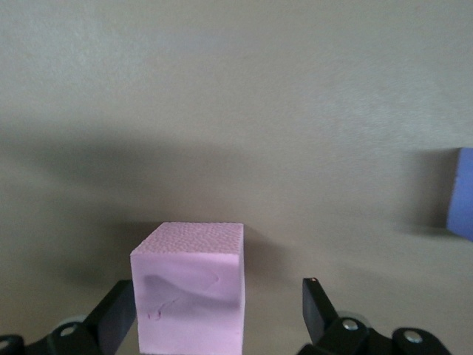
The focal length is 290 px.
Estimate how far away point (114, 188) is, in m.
0.214
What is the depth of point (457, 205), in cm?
18.9
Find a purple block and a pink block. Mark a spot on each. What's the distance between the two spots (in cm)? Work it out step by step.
Purple block: pixel (460, 212), depth ≈ 18.6 cm
Pink block: pixel (188, 265), depth ≈ 15.4 cm
Offset in the image plane ≈ 17.5 cm
Depth offset = 18.6 - 15.4 = 3.2 cm
Distance = sqrt(offset in the image plane^2 + depth offset^2) = sqrt(17.5^2 + 3.2^2) = 17.8 cm
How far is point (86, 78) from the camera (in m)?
0.203
